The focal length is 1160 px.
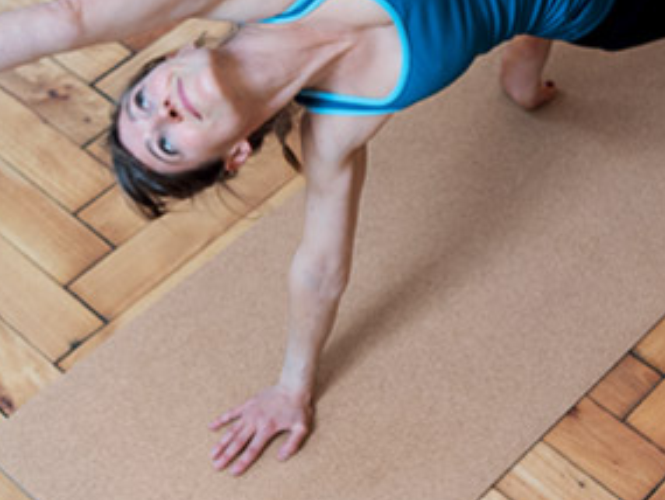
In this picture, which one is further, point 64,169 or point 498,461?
point 64,169

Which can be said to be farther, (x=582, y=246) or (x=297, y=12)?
(x=582, y=246)

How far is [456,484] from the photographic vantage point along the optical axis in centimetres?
164

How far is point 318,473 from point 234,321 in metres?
0.29

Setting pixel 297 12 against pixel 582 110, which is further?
pixel 582 110

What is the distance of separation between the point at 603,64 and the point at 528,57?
0.22m

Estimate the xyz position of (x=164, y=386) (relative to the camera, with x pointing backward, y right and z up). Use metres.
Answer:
(-1.77, -0.25, -0.21)

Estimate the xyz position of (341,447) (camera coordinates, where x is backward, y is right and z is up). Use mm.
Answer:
(-1695, 15, -288)

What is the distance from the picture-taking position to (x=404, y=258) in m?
1.85

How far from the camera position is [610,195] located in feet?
6.16

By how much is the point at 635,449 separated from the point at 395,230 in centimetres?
52

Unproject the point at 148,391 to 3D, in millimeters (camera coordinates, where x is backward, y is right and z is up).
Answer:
(-1773, -274, -212)

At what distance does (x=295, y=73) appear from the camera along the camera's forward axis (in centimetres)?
135

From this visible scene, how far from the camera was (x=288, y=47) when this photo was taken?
1.35m

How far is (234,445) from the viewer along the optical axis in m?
1.69

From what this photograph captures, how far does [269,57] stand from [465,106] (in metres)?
0.73

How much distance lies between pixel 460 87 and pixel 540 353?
0.54m

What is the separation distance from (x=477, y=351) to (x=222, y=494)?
0.43m

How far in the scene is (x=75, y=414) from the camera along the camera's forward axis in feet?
5.79

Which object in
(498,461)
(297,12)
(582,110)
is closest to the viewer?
(297,12)

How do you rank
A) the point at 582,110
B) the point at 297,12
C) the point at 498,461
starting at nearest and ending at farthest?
1. the point at 297,12
2. the point at 498,461
3. the point at 582,110

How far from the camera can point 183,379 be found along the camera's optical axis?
70.0 inches

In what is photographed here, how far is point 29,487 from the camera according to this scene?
5.60 ft
